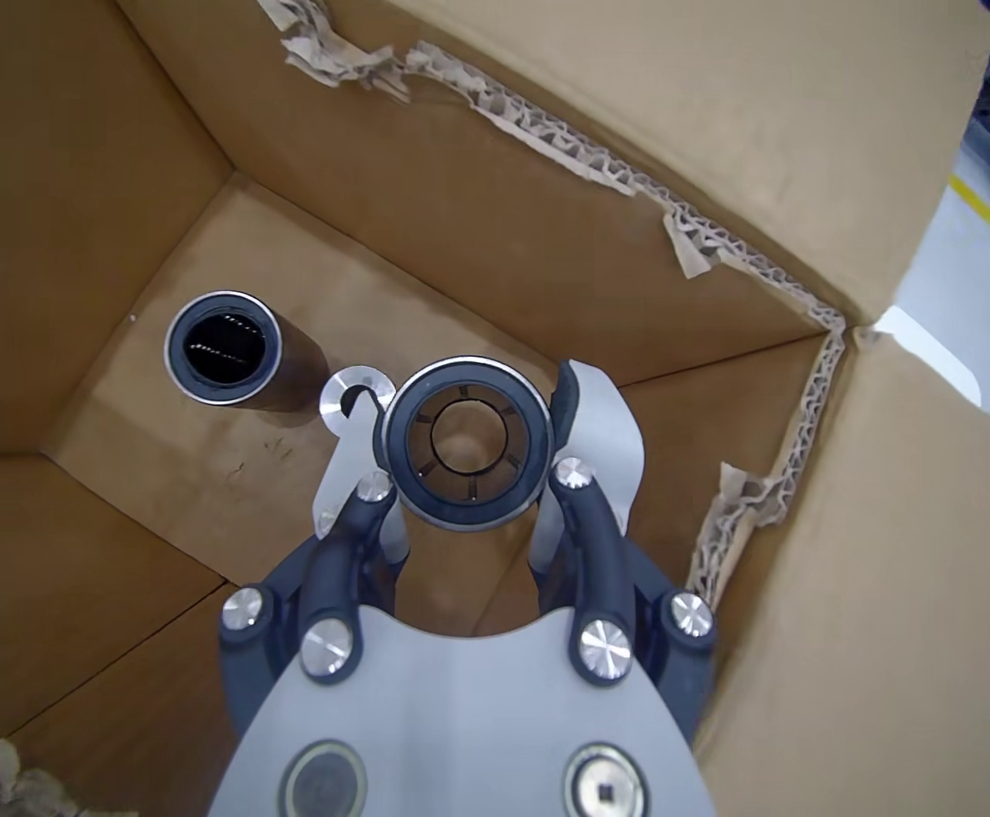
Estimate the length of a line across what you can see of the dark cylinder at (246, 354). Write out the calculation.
True span ≈ 4.8 cm
Opposite edges: (241, 407), (252, 296)
Span in the image = √((252 - 241)² + (407 - 296)²) = 112 px
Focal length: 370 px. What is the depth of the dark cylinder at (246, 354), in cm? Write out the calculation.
Depth = focal length × true span / span in the image = 370 × 4.8 / 112 = 15.9 cm
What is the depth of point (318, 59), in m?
0.101
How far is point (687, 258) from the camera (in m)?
0.101
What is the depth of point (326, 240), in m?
0.235
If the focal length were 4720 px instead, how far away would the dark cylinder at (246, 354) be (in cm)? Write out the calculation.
Depth = focal length × true span / span in the image = 4720 × 4.8 / 112 = 202.3 cm
